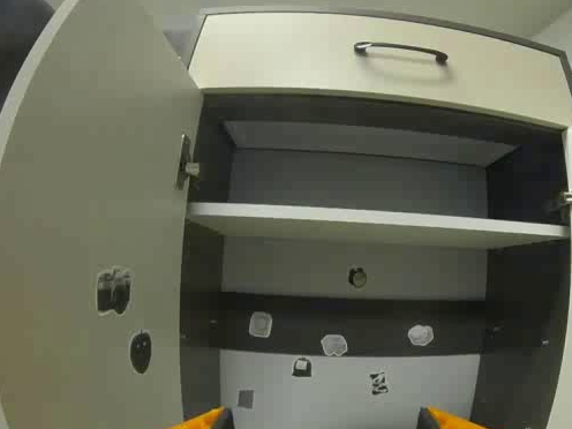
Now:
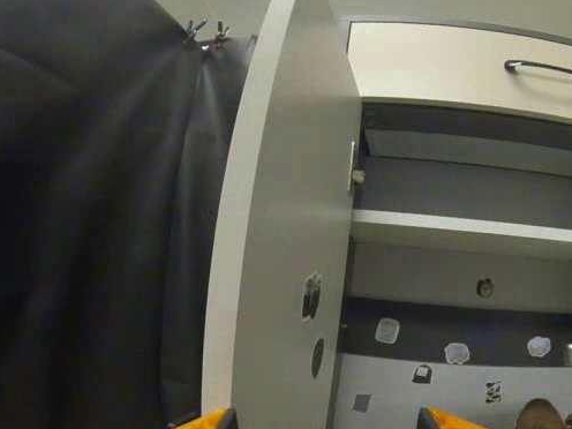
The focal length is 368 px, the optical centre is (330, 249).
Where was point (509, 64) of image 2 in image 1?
[358, 46]
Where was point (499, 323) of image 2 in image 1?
[379, 313]
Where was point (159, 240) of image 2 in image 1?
hidden
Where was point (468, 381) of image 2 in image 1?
[351, 373]
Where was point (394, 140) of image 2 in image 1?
[256, 130]
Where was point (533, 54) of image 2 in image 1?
[387, 35]
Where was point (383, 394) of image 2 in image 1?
[265, 389]
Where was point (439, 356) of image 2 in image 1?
[317, 349]
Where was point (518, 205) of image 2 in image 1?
[390, 193]
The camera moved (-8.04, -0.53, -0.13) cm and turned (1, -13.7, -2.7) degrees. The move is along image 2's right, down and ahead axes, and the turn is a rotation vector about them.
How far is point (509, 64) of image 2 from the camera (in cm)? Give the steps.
Same point in image 1: (358, 46)
Lens distortion: too large to triangulate
Depth ≈ 35.7 cm
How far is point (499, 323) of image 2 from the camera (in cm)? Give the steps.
Same point in image 1: (379, 313)
Lens distortion: too large to triangulate
Depth ≈ 59.6 cm
